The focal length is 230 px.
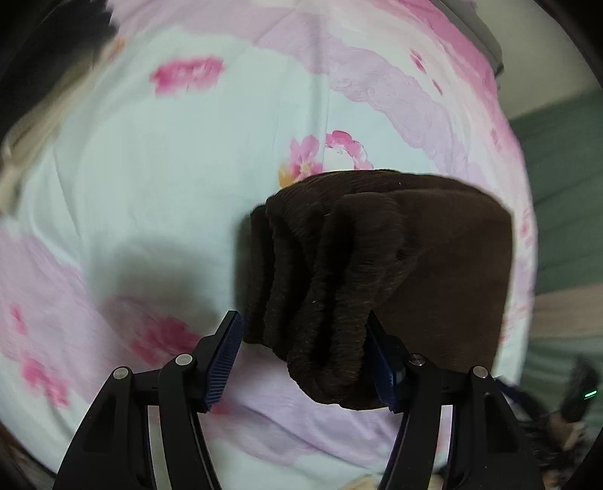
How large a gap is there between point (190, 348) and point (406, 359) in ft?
0.443

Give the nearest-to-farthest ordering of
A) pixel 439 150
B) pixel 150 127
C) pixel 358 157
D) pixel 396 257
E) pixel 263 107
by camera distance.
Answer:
1. pixel 396 257
2. pixel 150 127
3. pixel 263 107
4. pixel 358 157
5. pixel 439 150

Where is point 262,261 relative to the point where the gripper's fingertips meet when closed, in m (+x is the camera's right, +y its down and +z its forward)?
(-0.022, -0.032, 0.013)

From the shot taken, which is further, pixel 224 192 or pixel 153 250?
pixel 224 192

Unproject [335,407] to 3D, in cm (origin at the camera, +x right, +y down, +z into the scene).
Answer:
(3.6, 14.4, 18.5)

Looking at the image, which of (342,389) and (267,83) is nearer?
(342,389)

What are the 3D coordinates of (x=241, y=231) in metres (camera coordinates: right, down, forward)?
(-0.040, -0.017, 0.160)

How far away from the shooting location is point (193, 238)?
14.3cm

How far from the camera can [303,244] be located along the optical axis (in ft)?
0.381

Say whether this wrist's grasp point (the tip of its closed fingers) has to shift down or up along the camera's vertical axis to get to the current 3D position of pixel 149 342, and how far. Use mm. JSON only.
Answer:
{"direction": "down", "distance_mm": 23}

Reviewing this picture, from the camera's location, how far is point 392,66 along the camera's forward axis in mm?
223

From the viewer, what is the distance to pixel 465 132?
0.302 metres

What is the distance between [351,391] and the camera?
0.092m

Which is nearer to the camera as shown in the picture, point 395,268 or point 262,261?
point 395,268

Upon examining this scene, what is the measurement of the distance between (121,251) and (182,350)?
79 mm

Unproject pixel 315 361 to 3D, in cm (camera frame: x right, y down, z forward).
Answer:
(0.8, 4.9, 9.9)

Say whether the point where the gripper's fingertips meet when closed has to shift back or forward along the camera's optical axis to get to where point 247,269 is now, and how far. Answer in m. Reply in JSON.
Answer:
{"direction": "forward", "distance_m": 0.031}

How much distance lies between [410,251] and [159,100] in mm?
197

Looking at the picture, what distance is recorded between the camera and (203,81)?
0.139 metres

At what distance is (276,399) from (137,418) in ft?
0.449

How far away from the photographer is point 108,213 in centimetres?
11.5

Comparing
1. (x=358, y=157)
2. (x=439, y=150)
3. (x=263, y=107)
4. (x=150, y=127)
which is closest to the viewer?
(x=150, y=127)

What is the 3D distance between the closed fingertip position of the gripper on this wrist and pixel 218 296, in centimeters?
5.9

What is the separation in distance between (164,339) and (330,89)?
0.266 meters

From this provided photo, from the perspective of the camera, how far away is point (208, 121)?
0.143 meters

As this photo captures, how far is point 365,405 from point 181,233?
0.488 feet

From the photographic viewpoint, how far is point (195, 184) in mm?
142
